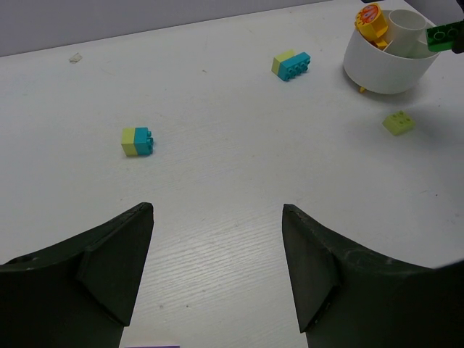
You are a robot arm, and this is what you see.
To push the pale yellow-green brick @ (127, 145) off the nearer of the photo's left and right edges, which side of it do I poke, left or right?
Right

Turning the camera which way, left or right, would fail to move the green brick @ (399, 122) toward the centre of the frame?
Left

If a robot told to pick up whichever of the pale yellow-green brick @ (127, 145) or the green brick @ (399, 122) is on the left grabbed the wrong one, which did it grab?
The green brick

